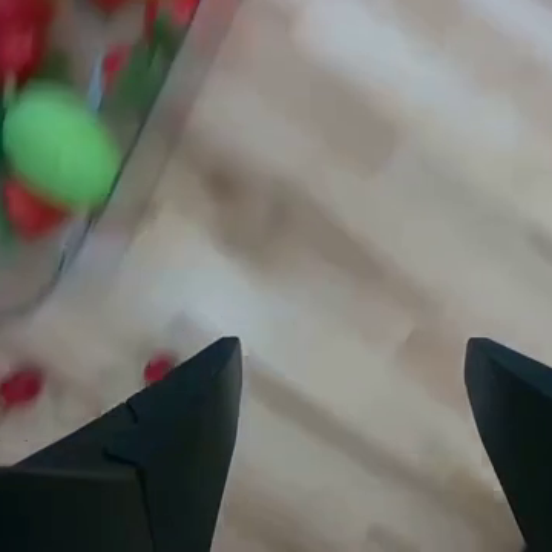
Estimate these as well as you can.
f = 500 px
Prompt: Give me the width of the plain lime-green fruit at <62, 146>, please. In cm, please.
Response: 6.7

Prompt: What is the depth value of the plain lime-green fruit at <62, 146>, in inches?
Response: 10.2

